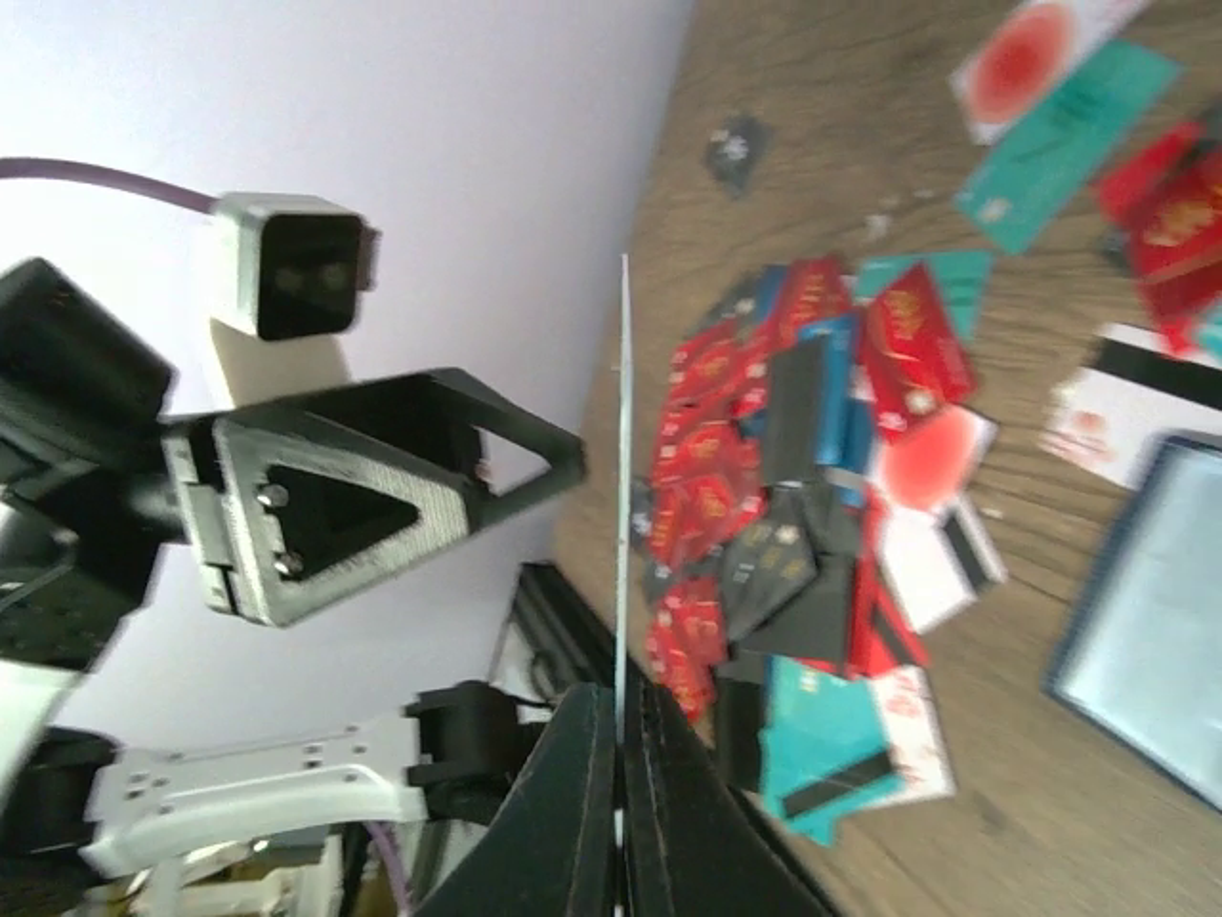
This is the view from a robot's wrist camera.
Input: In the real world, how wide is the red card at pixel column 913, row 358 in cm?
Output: 5.0
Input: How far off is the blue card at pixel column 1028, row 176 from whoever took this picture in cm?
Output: 32.8
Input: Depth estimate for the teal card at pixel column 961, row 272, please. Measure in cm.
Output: 35.3
